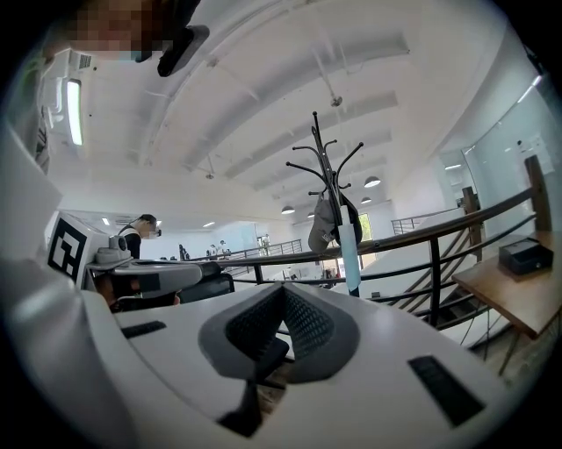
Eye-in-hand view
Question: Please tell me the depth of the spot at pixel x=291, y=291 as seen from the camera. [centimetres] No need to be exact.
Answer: The spot at pixel x=291, y=291 appears at a camera distance of 9cm.

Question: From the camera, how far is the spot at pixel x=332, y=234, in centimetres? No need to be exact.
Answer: The spot at pixel x=332, y=234 sits 59cm from the camera.

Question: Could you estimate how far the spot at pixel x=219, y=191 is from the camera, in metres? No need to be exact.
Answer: In this image, the depth of the spot at pixel x=219, y=191 is roughly 4.79m.

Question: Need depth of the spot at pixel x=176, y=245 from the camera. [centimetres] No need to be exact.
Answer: The spot at pixel x=176, y=245 has a depth from the camera of 539cm.

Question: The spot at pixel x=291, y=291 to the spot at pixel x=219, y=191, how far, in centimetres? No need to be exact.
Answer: The segment joining the spot at pixel x=291, y=291 and the spot at pixel x=219, y=191 has a length of 544cm.

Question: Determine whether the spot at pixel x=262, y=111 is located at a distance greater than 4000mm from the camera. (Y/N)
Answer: N

